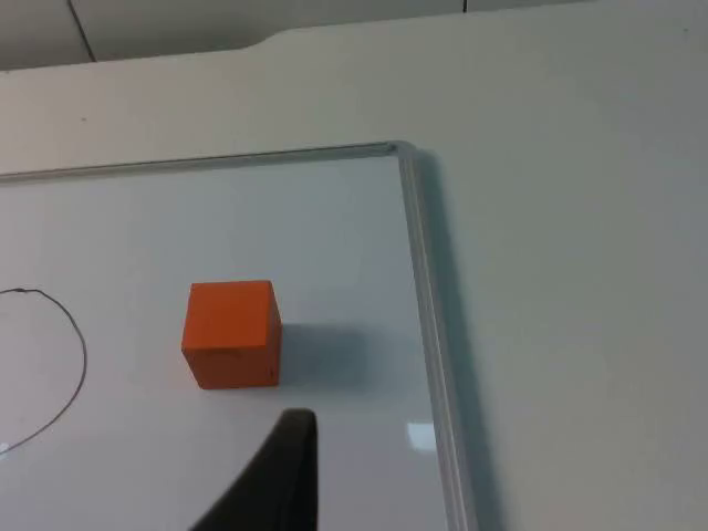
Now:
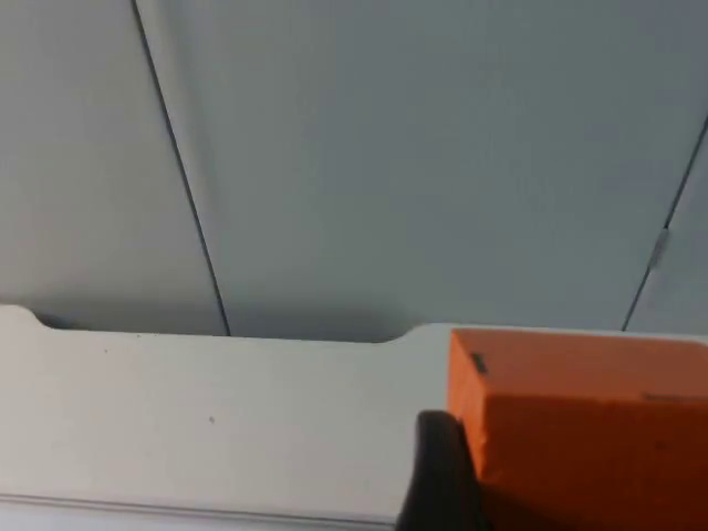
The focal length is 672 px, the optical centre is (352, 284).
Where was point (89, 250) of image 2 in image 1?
out of view
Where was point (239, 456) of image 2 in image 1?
[108, 136]
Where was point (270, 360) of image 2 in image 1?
[134, 72]
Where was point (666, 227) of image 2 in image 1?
out of view
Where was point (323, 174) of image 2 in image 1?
out of view
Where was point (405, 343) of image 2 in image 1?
[264, 46]
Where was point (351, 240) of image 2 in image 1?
out of view
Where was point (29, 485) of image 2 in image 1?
out of view
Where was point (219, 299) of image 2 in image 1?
[81, 32]
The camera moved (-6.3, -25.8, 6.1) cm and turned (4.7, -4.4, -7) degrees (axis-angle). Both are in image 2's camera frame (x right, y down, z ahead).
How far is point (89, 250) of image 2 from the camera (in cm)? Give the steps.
Same point in image 1: out of view, so can't triangulate
Estimated depth ≈ 68.0 cm
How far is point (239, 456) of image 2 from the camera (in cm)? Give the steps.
Same point in image 1: (108, 136)
Lens distortion: small
Without the rotation = (108, 136) rotated by (-4.7, 4.4, 7) degrees = (184, 171)
Parallax in y = 171 - 456 = -285 px
Pixels from centre = 171 - 284 = -113 px
Depth = (focal length × move down - pixels from centre × move ahead) / parallax = (672 × (-25.8) - (-113) × 6.1) / (-285) = (-17337.6 - (-689.3)) / (-285) = -16648.3 / (-285) = 58.4 cm
